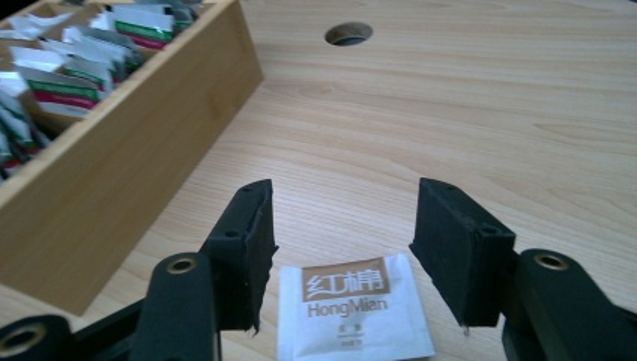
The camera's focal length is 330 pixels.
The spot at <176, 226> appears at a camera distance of 21.2 centimeters.
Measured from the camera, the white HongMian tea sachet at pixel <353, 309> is 15.8 centimeters away.
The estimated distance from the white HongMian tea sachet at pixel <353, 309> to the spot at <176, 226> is 12.6 centimeters.
